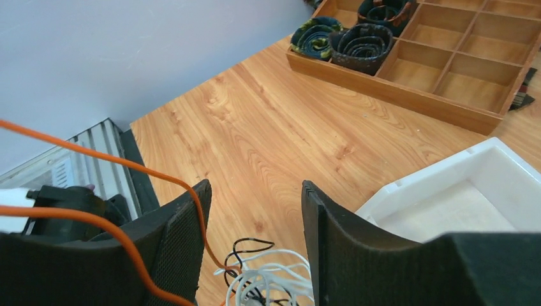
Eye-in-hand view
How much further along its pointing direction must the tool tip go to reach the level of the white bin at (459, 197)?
9.9 cm
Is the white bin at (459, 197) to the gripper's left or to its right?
right
